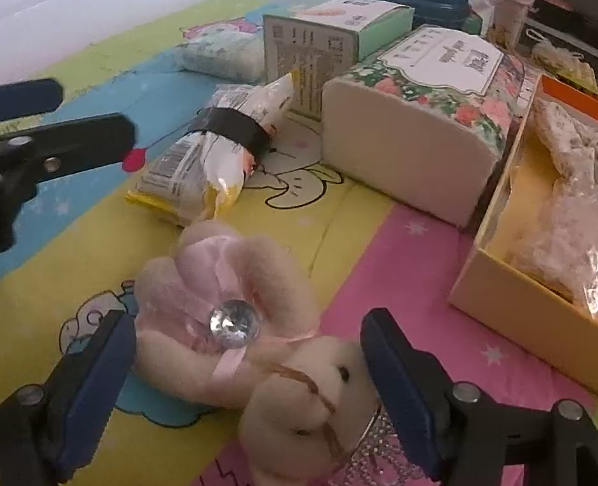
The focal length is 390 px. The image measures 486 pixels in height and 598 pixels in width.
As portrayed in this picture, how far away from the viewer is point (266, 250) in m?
0.122

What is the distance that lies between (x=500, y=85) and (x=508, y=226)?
0.072 meters

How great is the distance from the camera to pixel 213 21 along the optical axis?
15.23 inches

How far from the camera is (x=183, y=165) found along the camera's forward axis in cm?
17.1

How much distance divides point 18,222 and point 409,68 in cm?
22.1

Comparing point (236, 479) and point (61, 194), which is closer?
point (236, 479)

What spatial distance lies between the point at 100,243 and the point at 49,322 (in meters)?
0.047

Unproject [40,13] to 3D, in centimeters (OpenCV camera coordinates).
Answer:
(-27.2, -24.5, 29.5)

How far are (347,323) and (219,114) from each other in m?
0.120

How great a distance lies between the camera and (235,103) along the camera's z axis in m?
0.197

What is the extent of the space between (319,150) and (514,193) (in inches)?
4.50

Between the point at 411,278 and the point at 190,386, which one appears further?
the point at 411,278

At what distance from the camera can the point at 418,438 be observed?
2.91 inches

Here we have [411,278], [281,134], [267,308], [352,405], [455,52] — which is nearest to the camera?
[352,405]

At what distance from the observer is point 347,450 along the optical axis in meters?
0.093

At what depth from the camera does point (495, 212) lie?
0.505ft

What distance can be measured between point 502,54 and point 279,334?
0.216m

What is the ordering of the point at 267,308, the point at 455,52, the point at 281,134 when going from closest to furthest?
the point at 267,308 → the point at 455,52 → the point at 281,134

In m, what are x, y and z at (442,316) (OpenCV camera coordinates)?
(0.059, 0.030, 0.150)

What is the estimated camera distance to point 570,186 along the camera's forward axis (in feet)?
0.478

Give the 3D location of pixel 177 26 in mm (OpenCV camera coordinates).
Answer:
(-134, -246, 378)

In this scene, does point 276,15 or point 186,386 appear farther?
point 276,15

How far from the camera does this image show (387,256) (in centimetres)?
17.0
